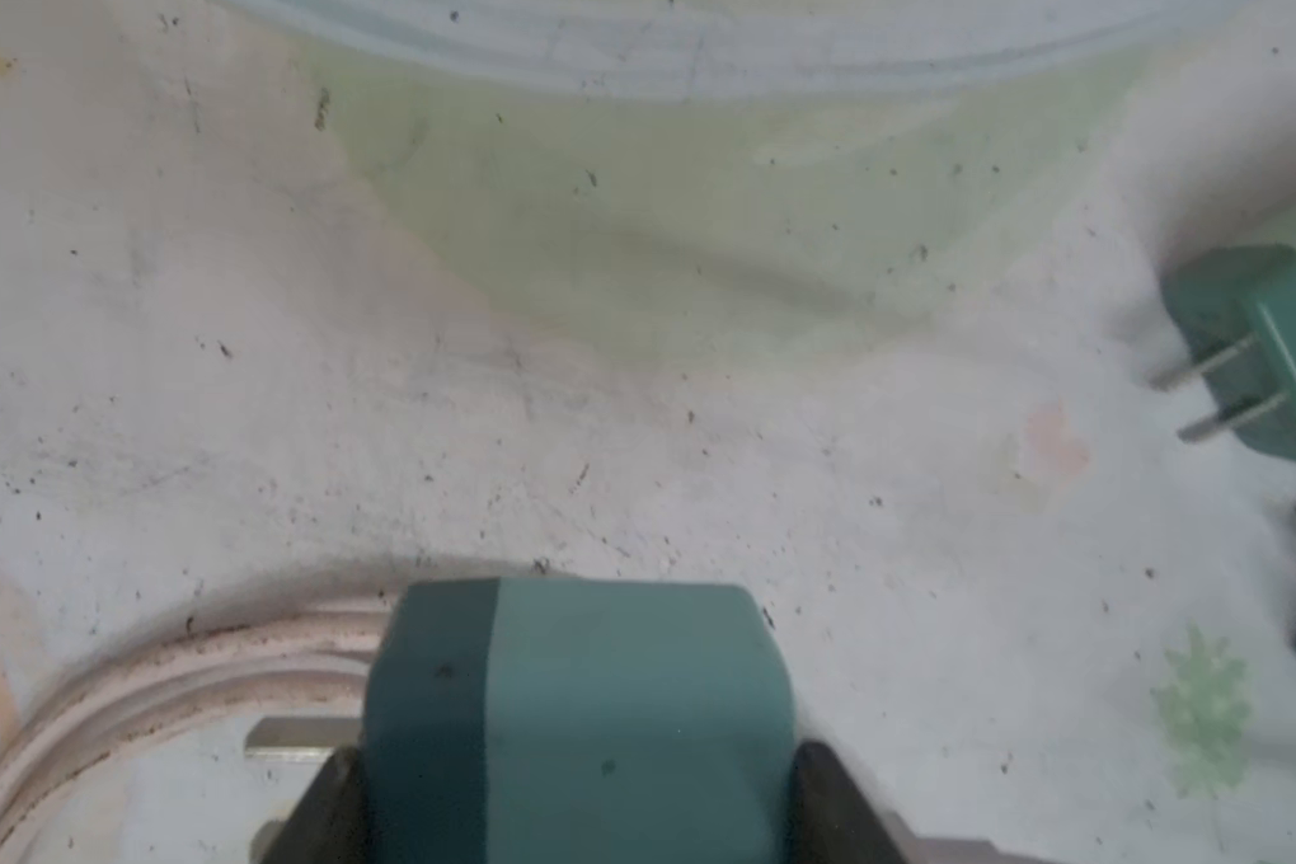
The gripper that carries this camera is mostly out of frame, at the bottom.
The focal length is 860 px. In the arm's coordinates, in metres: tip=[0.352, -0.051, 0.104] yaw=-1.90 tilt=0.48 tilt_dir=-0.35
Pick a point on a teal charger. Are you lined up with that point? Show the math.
Teal charger: at (619, 714)
Where the gripper would land: (574, 809)
Error right in the picture: about 0.005 m
Error up in the picture: about 0.014 m
Picture right, in the arm's axes = (cos(yaw), sin(yaw)) = (cos(-1.90), sin(-1.90)) = (-0.323, -0.946)
Picture up, in the arm's axes = (-sin(yaw), cos(yaw)) = (0.946, -0.323)
Move = error right * picture right + error up * picture up = 0.005 * (-0.323, -0.946) + 0.014 * (0.946, -0.323) = (0.012, -0.009) m
New position = tip + move = (0.352, -0.051) + (0.012, -0.009) = (0.364, -0.060) m
Length of the move = sqrt(0.012^2 + (-0.009)^2) = 0.015 m
Lined up (within 0.02 m)? 0.015 < 0.02, so yes
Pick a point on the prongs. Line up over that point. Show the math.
Prongs: at (295, 740)
Where the gripper would land: (574, 809)
Error right in the picture: about -0.058 m
Error up in the picture: about -0.034 m, after correcting for the viewing angle (in raw pixels, the point is above the landing spot)
Picture right, in the arm's axes = (cos(yaw), sin(yaw)) = (cos(-1.90), sin(-1.90)) = (-0.323, -0.946)
Picture up, in the arm's axes = (-sin(yaw), cos(yaw)) = (0.946, -0.323)
Move = error right * picture right + error up * picture up = -0.058 * (-0.323, -0.946) + (-0.034) * (0.946, -0.323) = (-0.013, 0.066) m
New position = tip + move = (0.352, -0.051) + (-0.013, 0.066) = (0.339, 0.015) m
Length of the move = sqrt((-0.013)^2 + 0.066^2) = 0.067 m
Lined up before the move (within 0.02 m)? 0.067 >= 0.02, so no
